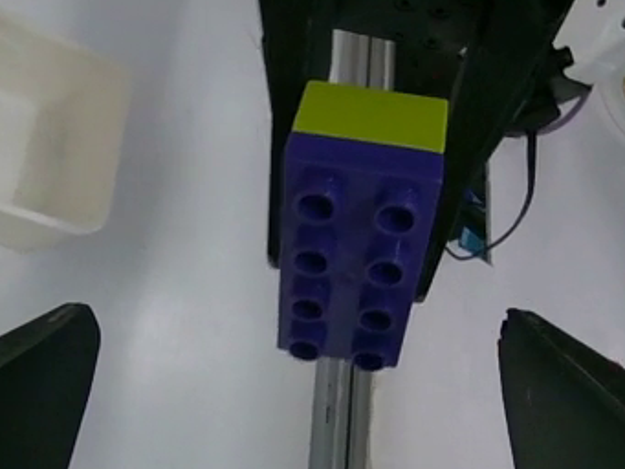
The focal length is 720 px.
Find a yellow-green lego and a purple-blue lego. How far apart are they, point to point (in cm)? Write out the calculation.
Yellow-green lego: pixel (334, 110), depth ≈ 15.7 cm
Purple-blue lego: pixel (358, 198), depth ≈ 14.7 cm
Offset across the image ≈ 2.0 cm
Depth offset = 15.7 - 14.7 = 1.0 cm
Straight-line distance = √(offset across the image² + depth offset²) = √(2.0² + 1.0²) = 2.2 cm
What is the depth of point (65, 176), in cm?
38.9
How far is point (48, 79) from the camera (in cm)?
37.8
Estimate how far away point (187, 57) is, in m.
0.477
